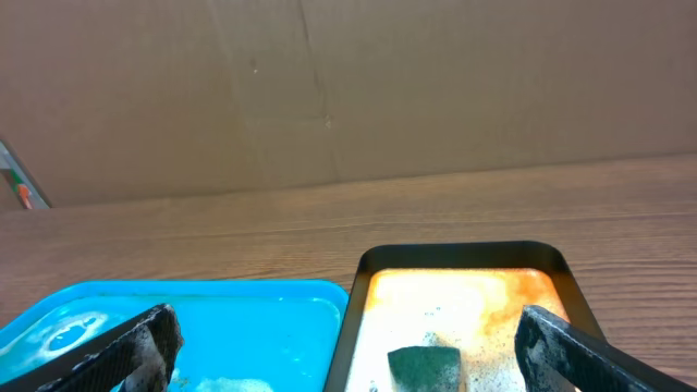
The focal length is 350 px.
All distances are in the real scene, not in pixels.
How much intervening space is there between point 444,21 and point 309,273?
1.321 feet

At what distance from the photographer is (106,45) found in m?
0.624

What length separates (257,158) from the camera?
0.672 metres

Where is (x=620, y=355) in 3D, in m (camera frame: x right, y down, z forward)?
(0.052, 0.030, 0.066)

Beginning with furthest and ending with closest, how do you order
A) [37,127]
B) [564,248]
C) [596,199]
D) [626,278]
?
[37,127]
[596,199]
[564,248]
[626,278]

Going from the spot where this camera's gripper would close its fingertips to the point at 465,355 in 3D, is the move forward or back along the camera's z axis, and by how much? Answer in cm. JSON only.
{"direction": "forward", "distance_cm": 18.2}

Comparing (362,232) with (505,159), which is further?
(505,159)

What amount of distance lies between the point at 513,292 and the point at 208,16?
58.4 centimetres

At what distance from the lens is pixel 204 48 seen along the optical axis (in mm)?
591

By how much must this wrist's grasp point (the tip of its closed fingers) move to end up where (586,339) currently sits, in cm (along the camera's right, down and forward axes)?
(5.0, -0.5, -2.3)

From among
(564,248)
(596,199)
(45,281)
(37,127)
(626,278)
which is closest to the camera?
(626,278)

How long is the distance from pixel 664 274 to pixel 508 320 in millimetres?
165

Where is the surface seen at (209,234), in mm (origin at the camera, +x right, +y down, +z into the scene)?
(-221, 65, 574)

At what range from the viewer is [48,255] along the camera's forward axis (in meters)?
0.611

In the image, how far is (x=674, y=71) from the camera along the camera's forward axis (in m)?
0.484

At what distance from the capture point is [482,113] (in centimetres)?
55.8

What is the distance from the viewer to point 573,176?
0.531m

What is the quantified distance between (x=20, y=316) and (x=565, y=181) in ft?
2.449

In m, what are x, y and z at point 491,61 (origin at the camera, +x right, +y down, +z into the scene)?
(0.217, -0.198, 0.522)

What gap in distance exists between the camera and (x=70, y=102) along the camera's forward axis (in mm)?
703

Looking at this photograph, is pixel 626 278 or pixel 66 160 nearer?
pixel 626 278

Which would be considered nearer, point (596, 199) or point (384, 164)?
point (596, 199)

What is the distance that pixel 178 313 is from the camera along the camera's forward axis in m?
0.398

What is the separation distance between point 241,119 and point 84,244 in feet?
1.178

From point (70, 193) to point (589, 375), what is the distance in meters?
1.034

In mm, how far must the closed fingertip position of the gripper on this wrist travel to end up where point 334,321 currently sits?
268

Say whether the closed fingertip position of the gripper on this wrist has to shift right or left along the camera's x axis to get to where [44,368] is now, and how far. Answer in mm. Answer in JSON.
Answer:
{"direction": "left", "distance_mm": 52}
